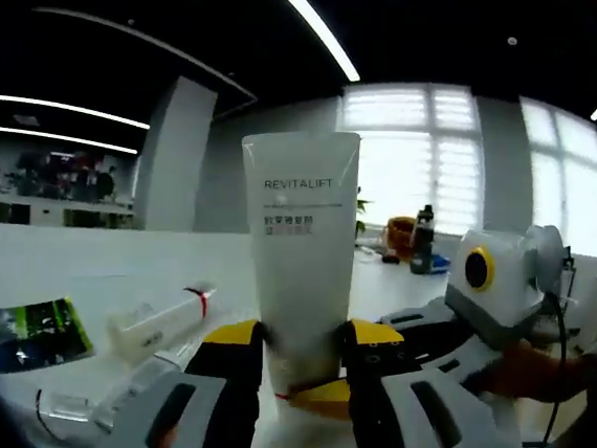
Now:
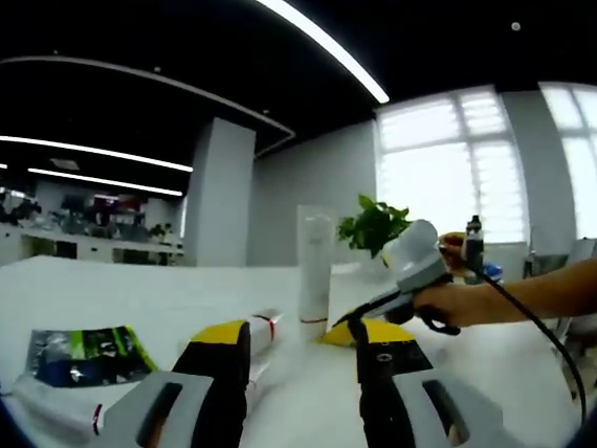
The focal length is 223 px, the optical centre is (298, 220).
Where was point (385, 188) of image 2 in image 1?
hidden
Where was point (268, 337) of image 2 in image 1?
[199, 313]
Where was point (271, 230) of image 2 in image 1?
[222, 195]
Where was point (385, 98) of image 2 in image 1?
[356, 78]
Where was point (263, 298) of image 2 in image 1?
[204, 268]
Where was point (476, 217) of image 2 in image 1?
[429, 206]
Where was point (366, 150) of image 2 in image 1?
[327, 125]
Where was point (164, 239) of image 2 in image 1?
[116, 199]
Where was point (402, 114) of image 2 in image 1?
[371, 96]
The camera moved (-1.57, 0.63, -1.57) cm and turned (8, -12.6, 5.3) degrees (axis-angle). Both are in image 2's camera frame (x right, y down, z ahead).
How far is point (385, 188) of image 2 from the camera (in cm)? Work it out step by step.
In image 1: hidden, so can't triangulate
Estimated depth ≈ 240.3 cm
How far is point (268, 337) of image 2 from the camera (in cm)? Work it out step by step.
In image 1: (199, 313)
Lens distortion: too large to triangulate
Estimated depth ≈ 24.3 cm
